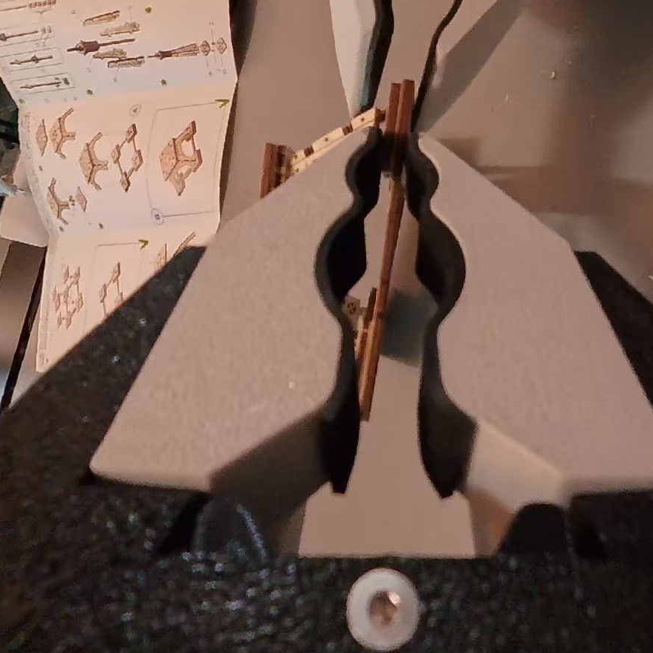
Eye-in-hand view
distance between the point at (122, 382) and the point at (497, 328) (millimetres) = 49
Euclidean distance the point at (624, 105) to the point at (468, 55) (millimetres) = 64
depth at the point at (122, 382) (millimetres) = 81
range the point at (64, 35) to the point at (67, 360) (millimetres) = 349
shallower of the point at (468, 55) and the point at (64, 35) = point at (468, 55)
